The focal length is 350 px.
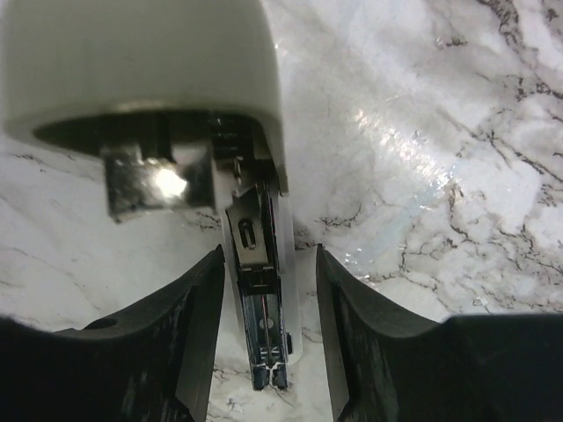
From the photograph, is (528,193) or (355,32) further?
(528,193)

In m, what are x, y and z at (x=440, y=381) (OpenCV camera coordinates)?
(0.018, 0.019, 0.039)

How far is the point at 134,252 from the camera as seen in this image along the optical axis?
15.8 centimetres

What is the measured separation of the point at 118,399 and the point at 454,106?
0.483ft

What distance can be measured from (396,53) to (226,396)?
0.613ft

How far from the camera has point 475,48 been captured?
13.2cm

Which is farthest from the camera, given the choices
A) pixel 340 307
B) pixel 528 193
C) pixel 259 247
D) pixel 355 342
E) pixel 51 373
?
pixel 528 193

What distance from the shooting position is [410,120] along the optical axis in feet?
0.461

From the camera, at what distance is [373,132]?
0.142 meters

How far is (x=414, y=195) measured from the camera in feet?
0.496

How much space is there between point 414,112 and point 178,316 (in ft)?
0.384

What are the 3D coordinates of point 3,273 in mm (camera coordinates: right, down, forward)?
(-132, 29, 161)

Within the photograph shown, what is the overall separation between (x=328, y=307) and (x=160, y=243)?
8.7 centimetres

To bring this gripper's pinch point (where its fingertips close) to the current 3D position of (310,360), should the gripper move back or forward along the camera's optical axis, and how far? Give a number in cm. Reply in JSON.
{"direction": "forward", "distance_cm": 3.1}

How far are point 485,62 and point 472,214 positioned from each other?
64 mm

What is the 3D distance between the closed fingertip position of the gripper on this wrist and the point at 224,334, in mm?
54

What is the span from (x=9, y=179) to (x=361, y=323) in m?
0.157

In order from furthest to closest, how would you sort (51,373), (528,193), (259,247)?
(528,193), (259,247), (51,373)

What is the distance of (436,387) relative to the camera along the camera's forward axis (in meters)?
0.040

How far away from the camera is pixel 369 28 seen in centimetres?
12.9

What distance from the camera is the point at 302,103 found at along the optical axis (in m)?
0.138

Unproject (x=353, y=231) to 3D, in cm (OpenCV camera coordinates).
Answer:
(3.1, 0.9, 15.6)

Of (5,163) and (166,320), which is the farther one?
(5,163)

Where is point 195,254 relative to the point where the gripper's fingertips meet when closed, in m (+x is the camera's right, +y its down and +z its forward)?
(-0.034, 0.000, 0.010)

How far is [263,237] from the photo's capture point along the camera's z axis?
127mm

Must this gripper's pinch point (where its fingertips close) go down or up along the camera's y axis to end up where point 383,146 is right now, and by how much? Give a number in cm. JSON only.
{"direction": "up", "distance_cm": 4.7}

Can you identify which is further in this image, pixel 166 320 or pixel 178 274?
pixel 178 274
